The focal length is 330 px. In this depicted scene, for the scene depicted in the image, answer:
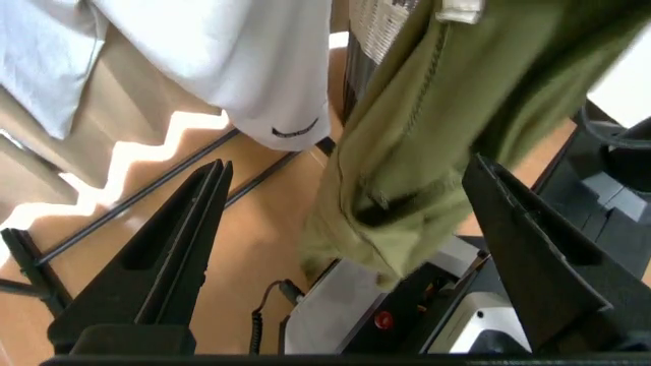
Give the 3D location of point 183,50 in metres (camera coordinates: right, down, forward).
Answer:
(-0.186, -0.179, 0.446)

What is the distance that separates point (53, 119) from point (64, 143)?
3.40 inches

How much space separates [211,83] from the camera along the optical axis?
51.6 cm

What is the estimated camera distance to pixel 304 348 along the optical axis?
1.769 feet

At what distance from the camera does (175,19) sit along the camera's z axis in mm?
412

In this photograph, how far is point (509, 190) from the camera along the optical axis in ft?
0.42

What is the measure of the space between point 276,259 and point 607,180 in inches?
26.52

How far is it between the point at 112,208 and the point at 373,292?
0.69 m

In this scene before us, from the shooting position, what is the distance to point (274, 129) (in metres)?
0.67

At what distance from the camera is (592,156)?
45.0 centimetres

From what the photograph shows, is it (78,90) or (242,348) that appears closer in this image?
(78,90)

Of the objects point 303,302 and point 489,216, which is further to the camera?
point 303,302

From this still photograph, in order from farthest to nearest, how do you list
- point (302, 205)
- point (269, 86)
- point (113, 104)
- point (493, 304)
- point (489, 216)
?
point (302, 205), point (113, 104), point (269, 86), point (493, 304), point (489, 216)

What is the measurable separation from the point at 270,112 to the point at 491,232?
52.3 cm

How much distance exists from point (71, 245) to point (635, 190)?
108.7 centimetres

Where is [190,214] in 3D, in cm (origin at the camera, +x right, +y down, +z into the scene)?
(-4.9, 1.2, 12.3)

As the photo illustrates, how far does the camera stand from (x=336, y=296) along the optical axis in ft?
1.88

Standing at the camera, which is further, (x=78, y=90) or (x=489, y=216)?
(x=78, y=90)

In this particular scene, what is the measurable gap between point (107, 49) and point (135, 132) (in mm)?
265

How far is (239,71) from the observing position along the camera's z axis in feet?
1.65

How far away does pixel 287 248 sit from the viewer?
85.6 centimetres

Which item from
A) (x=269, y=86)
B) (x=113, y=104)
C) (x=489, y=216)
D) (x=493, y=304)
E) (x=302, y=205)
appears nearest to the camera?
(x=489, y=216)

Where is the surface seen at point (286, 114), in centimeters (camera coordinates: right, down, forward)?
(-6.5, -12.8, 61.9)
